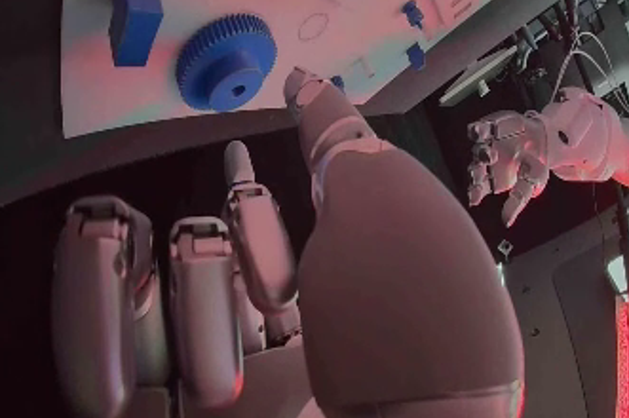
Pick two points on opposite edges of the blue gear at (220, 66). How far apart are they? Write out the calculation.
Actual size ~ 5.8 cm
Endpoints: (179, 87), (273, 41)
Apparent size = sqrt((273 - 179)**2 + (87 - 41)**2) = 105 px
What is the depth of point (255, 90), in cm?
15.4
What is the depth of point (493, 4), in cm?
28.3
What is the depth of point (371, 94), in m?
0.396
